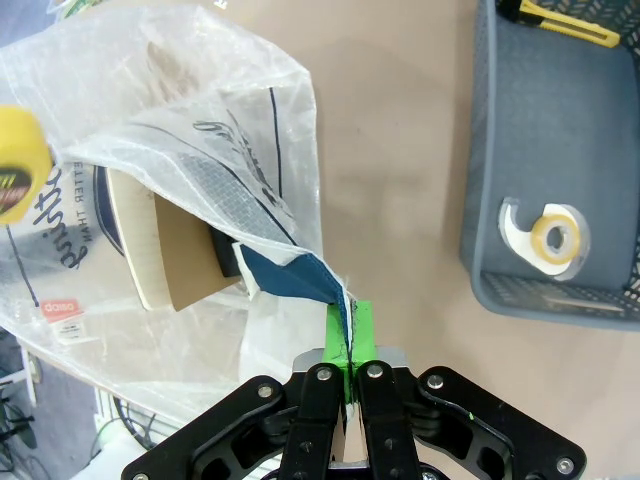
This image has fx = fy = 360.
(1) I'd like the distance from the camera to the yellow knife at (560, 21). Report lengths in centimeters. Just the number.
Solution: 28.5
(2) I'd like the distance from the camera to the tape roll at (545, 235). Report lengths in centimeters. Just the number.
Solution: 31.8
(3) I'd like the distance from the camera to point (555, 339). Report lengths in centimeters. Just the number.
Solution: 32.4
